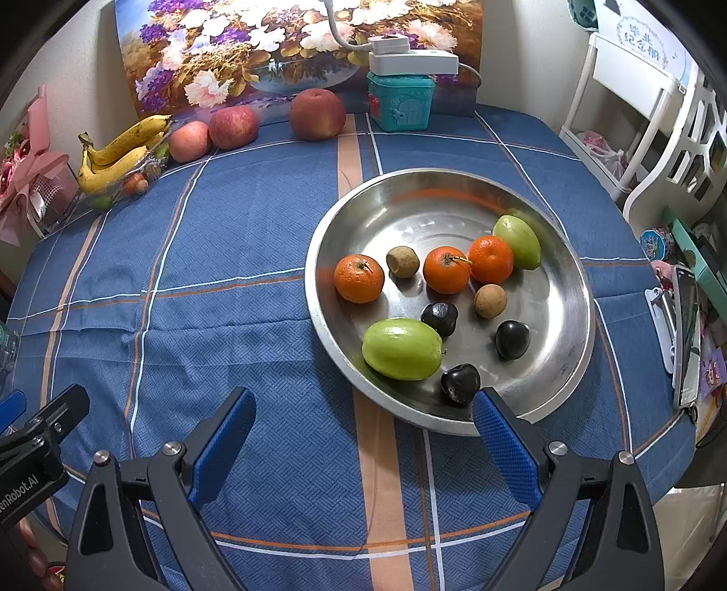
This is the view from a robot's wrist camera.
Real-world size check: is the small brown fruit located at (490,300) or the steel bowl located at (425,210) larger?
(A) the steel bowl (B) the small brown fruit
A
i want the small brown fruit located at (490,300) where the teal box located at (400,101) is. how far left/right, up/down and forward/back in camera terms?
(A) left 1.8 inches; down 10.4 inches; forward 3.8 inches (B) right 1.8 inches; up 10.4 inches; forward 3.8 inches (C) right 1.8 inches; down 10.4 inches; forward 3.8 inches (D) left 1.8 inches; up 10.4 inches; forward 3.8 inches
D
If the steel bowl located at (425,210) were pushed to the green fruit located at (400,348), would it move closer to the viewer or farther from the viewer?
(A) closer (B) farther
A
Direction in the image for moving the steel bowl located at (425,210) to the teal box located at (400,101)? Pick up or down.
(A) down (B) up
B
is a 1 inch opening between the fingers wide enough for the green fruit located at (400,348)?
(A) No (B) Yes
A
On screen, must the green fruit located at (400,348) move down or up to reach the teal box located at (400,101)?
(A) up (B) down
A
